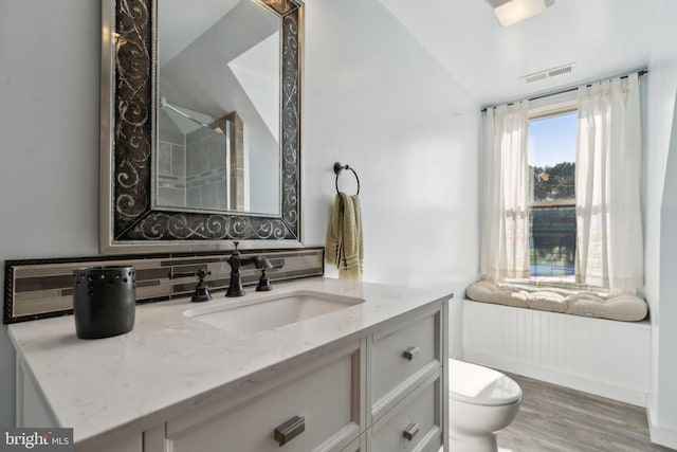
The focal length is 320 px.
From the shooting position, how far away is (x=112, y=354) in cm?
54

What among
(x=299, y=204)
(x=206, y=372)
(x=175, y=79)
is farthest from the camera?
(x=299, y=204)

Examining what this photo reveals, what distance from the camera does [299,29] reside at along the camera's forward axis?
138 centimetres

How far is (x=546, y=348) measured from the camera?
2639 millimetres

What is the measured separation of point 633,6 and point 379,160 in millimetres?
1694

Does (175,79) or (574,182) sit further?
(574,182)

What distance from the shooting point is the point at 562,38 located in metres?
2.13

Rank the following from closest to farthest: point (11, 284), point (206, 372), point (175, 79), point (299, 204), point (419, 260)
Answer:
point (206, 372), point (11, 284), point (175, 79), point (299, 204), point (419, 260)

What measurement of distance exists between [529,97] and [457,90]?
82cm

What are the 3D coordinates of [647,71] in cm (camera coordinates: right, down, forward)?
(234, -117, 244)

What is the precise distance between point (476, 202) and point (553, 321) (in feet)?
3.99

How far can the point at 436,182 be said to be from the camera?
8.03ft

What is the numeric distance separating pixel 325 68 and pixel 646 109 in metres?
2.64

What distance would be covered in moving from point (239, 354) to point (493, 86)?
310 centimetres

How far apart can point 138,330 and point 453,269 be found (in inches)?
96.5

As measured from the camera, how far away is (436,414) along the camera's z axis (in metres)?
1.07

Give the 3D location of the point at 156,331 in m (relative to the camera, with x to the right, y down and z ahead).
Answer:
(-0.38, 0.22, 0.67)

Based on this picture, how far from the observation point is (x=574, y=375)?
2.50m

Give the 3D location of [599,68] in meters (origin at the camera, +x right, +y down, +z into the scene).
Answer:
(2.04, -1.23, 2.52)

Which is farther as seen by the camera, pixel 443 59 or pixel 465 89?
pixel 465 89

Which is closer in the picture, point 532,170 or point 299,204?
point 299,204

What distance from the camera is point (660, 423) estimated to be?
181cm

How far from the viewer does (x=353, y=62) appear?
5.52ft
